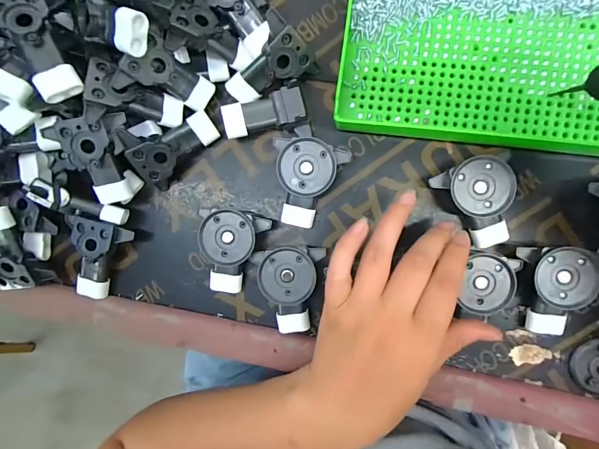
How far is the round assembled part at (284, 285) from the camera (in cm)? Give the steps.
Edge pixels: (288, 247), (288, 333)
True span ≈ 6.7 cm
Span in pixels = 333 − 247 = 86 px
Focal length ≈ 360 px
Distance from the camera = focal length × true span ÷ span in pixels = 360 × 6.7 ÷ 86 = 28.0 cm
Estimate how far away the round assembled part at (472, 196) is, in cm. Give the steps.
Edge pixels: (452, 167), (506, 241)
True span ≈ 6.7 cm
Span in pixels = √((506 − 452)² + (241 − 167)²) = 92 px
Distance from the camera = focal length × true span ÷ span in pixels = 360 × 6.7 ÷ 92 = 26.2 cm
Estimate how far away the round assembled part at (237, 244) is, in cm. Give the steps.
Edge pixels: (235, 209), (235, 294)
True span ≈ 6.7 cm
Span in pixels = 294 − 209 = 85 px
Distance from the camera = focal length × true span ÷ span in pixels = 360 × 6.7 ÷ 85 = 28.4 cm
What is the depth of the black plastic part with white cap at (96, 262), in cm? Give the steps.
Edge pixels: (98, 221), (98, 299)
True span ≈ 6.5 cm
Span in pixels = 299 − 221 = 78 px
Distance from the camera = focal length × true span ÷ span in pixels = 360 × 6.5 ÷ 78 = 30.0 cm
